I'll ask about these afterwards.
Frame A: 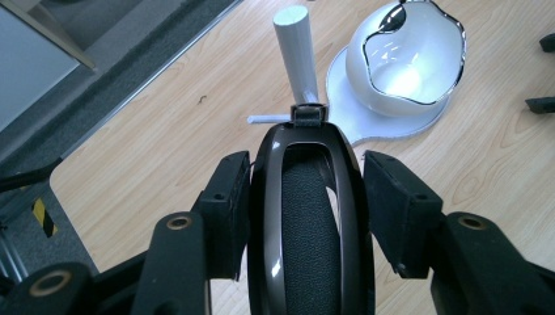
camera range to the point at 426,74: 0.38 metres
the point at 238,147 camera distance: 0.42 metres
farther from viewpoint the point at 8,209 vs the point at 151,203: The point at 8,209
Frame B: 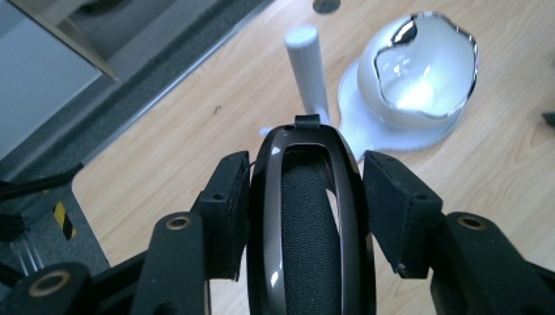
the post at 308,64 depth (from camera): 0.18 metres
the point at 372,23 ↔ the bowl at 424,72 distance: 0.14 metres
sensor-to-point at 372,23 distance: 0.46 metres
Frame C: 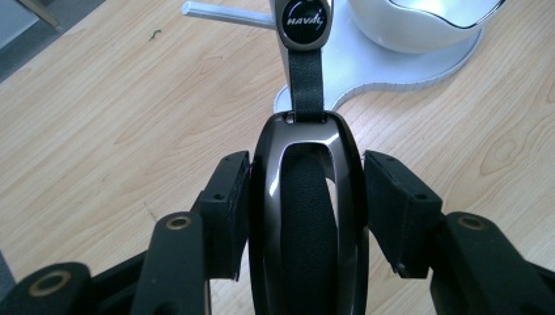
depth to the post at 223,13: 0.15 metres
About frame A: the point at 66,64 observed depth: 1.26 metres
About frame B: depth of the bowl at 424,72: 0.39 metres
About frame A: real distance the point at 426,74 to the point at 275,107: 0.21 metres
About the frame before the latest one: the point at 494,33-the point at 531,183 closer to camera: The point at 531,183
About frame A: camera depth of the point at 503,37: 0.40 metres
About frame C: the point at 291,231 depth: 0.09 metres
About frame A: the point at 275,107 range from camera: 0.43 metres
